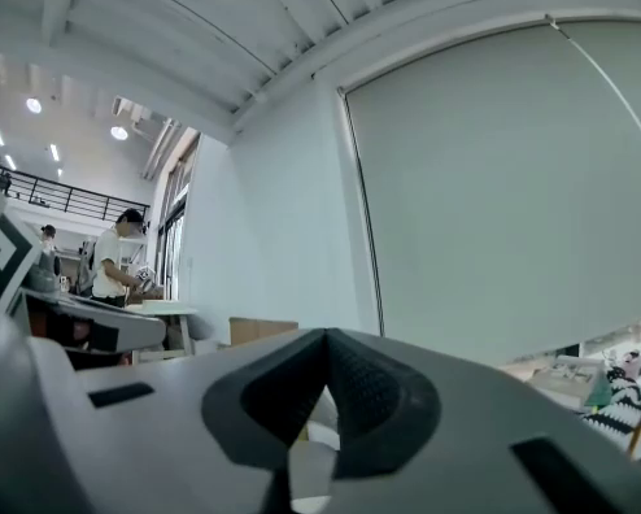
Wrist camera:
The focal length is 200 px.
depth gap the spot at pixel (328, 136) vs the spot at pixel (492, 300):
310 millimeters
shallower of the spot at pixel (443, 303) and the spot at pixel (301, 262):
the spot at pixel (443, 303)
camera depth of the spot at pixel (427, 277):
852 millimeters
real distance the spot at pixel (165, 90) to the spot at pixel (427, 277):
2353 millimeters
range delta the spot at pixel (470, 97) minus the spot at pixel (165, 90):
-352 millimeters
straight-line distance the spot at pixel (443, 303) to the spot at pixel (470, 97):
1101 millimeters
